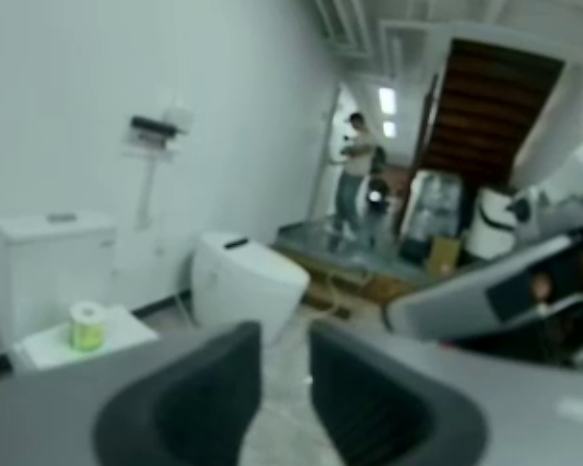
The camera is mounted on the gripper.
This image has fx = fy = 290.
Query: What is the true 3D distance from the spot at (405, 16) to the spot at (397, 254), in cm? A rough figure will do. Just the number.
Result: 268
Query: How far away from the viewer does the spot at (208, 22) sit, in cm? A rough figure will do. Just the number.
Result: 125
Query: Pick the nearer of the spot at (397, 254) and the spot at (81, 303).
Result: spot at (81, 303)
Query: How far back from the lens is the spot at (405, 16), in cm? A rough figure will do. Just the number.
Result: 236
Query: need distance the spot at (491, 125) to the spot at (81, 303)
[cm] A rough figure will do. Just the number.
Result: 412
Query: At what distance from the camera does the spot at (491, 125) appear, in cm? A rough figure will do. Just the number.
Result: 301
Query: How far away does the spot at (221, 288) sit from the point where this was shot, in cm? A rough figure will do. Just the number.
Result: 156
